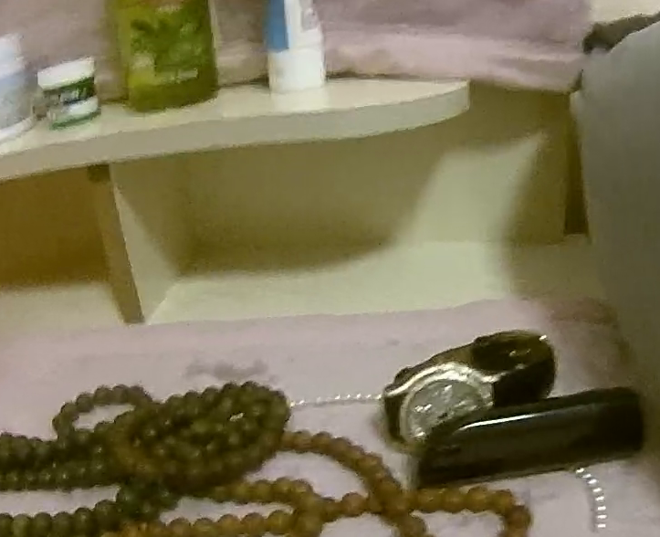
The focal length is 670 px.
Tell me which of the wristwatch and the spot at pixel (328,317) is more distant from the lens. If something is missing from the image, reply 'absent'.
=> The spot at pixel (328,317)
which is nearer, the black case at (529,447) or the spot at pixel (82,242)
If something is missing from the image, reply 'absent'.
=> The black case at (529,447)
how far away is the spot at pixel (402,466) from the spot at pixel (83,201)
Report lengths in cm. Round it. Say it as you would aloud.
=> Twenty-eight centimetres
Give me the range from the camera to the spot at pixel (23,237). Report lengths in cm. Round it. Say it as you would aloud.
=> Forty-two centimetres
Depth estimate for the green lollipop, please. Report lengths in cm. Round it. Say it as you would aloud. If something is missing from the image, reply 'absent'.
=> absent
